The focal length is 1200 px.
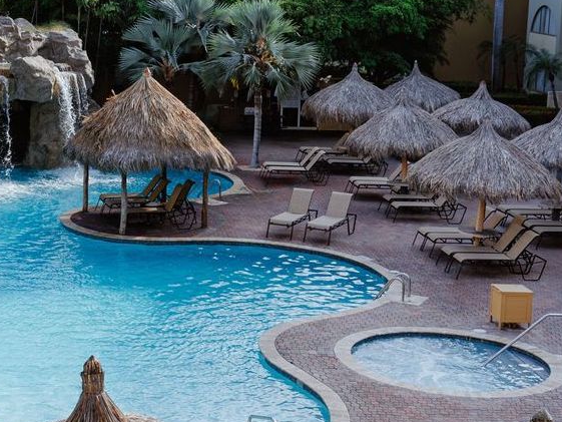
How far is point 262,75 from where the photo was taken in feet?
112

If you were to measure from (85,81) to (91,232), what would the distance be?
10.6 m

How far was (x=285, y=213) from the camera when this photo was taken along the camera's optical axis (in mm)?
27601

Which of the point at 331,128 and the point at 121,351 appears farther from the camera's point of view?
the point at 331,128

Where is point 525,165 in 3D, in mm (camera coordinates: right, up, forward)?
(4861, 917, 25276)

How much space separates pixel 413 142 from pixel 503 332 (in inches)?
399

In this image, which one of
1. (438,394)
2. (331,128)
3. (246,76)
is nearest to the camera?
(438,394)

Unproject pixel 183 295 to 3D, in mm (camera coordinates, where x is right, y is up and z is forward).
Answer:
(-1782, -1538, 21997)

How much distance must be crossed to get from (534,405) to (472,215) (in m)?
13.1

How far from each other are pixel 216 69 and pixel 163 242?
36.2 feet

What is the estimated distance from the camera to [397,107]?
3077cm

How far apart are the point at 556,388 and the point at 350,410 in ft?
10.6

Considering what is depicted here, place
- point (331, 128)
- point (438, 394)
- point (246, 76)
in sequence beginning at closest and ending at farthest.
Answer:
point (438, 394) < point (246, 76) < point (331, 128)

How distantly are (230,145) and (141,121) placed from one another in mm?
12961

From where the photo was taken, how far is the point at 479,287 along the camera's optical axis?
2304 centimetres

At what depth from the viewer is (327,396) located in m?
16.6

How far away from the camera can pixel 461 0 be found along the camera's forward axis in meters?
44.5

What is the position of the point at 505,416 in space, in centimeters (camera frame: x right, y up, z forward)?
(286, -266, 1625)

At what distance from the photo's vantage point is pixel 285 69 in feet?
116

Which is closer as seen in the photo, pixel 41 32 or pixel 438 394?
pixel 438 394

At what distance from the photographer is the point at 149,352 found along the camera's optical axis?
18590mm

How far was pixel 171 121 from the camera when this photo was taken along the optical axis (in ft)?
86.0

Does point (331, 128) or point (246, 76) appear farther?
point (331, 128)
